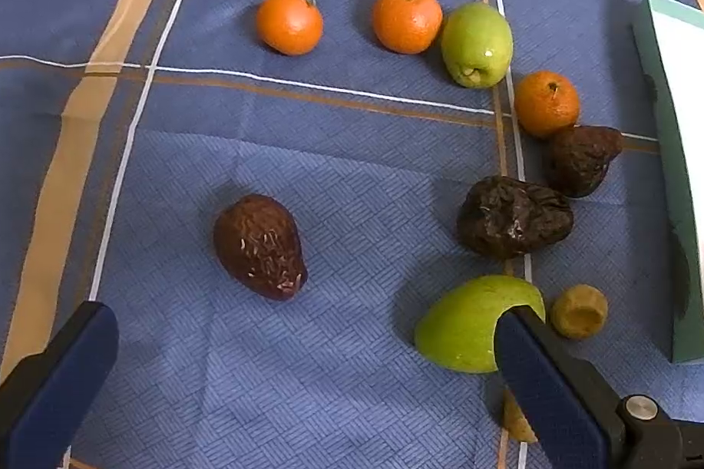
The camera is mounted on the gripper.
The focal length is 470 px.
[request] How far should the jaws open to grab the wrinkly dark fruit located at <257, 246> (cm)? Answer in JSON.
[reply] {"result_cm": 4.3}
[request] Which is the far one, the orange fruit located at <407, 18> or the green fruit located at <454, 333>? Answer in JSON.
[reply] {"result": "orange fruit"}
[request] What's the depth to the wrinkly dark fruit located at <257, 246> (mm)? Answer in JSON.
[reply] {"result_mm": 180}
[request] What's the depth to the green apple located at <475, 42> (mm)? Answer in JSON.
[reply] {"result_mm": 215}
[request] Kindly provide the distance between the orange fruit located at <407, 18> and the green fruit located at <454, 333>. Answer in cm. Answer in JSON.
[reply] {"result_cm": 15.4}
